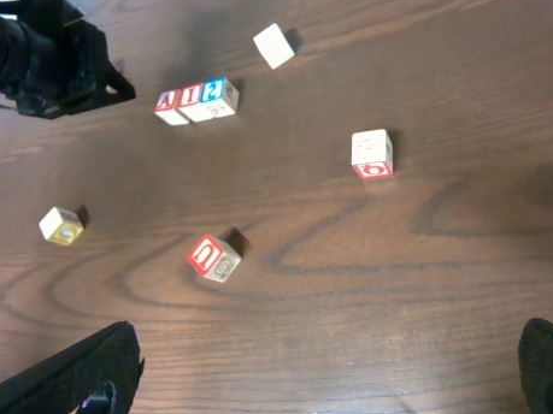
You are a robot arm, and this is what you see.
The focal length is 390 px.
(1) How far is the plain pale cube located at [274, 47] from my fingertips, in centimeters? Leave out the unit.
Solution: 40.1
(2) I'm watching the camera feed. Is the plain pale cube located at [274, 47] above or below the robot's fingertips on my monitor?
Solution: above
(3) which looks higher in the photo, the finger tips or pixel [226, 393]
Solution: the finger tips
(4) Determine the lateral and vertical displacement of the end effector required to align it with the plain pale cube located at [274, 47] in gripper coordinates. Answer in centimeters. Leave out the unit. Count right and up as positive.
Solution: [-5.7, 5.4]
